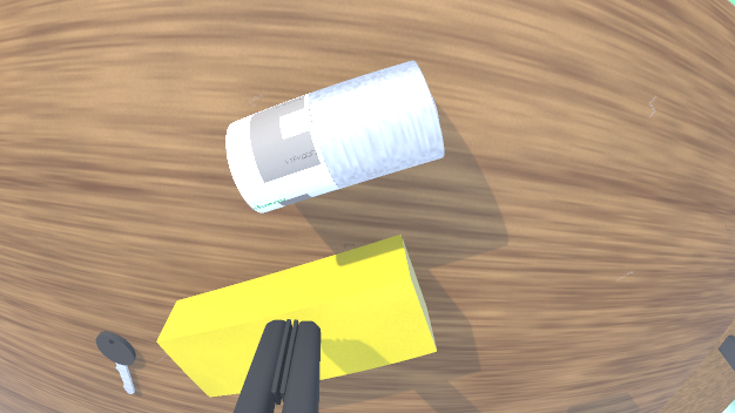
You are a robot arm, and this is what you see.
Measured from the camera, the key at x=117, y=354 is 150mm away.
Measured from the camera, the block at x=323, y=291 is 112mm away.
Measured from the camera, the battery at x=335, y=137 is 82mm away.
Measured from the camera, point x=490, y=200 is 120mm away.
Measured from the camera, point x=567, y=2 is 90mm away.
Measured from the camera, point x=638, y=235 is 131mm away.
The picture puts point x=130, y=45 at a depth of 90mm.
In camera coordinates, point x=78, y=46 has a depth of 88mm.
